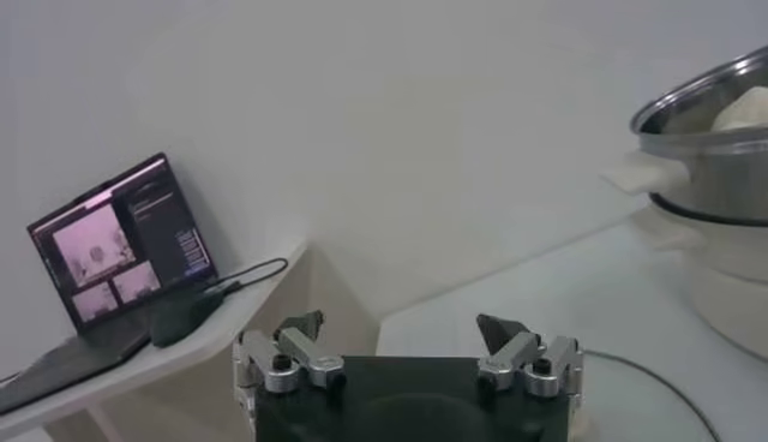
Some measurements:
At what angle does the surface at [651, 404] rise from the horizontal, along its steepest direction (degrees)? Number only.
0
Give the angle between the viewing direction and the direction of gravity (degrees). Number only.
77
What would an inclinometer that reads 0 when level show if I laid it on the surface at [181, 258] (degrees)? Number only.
80
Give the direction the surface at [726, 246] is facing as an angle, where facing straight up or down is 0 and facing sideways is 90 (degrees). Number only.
81
